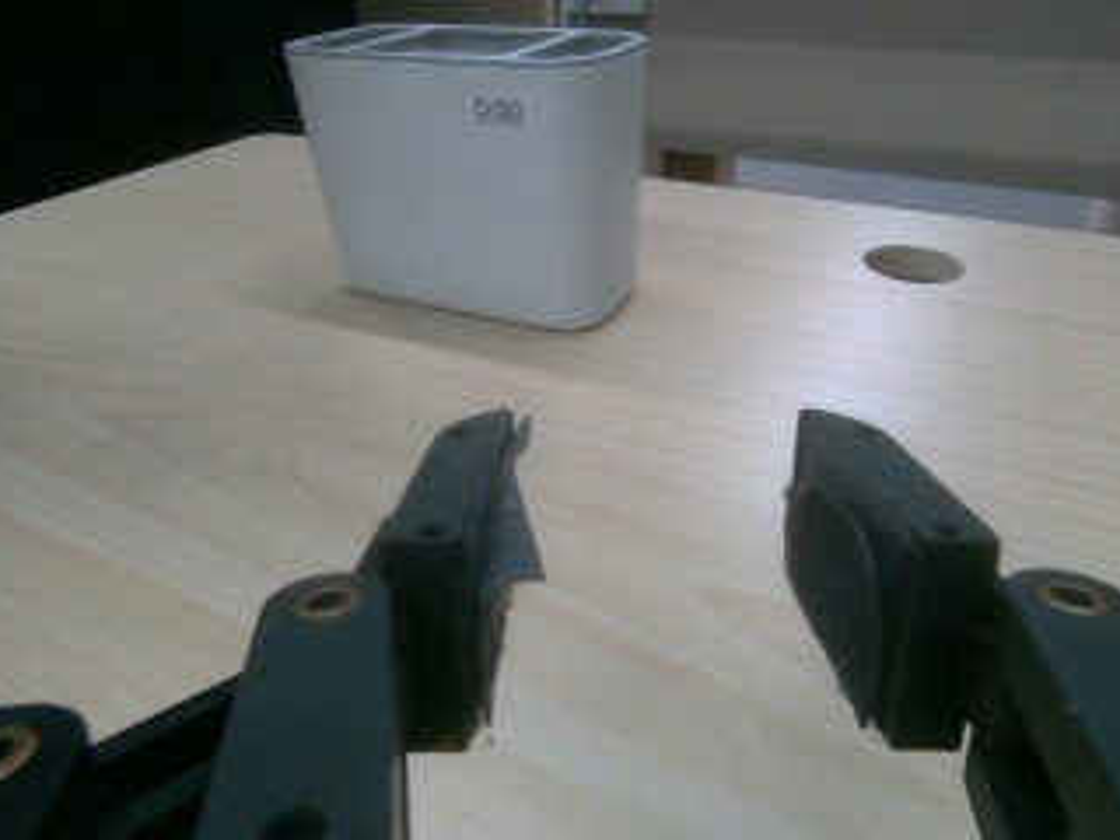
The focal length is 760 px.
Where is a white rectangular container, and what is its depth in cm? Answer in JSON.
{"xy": [470, 120], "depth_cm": 29.1}
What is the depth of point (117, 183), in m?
0.537
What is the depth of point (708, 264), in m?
0.396
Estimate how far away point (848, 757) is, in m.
0.170
